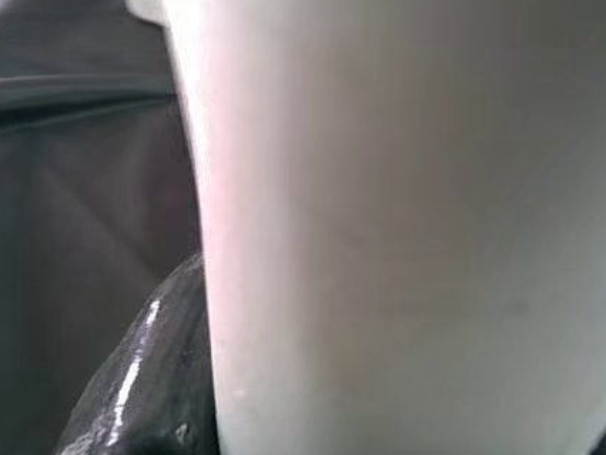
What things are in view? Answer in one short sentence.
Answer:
A large, smooth pale surface, a shiny dark rounded object and a dark, creased background.
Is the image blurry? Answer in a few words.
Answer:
Yes, it is blurry.
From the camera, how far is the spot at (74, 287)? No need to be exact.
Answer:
177 mm.
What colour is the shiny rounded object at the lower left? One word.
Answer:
Black
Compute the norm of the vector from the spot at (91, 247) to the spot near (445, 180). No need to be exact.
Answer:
166 mm.
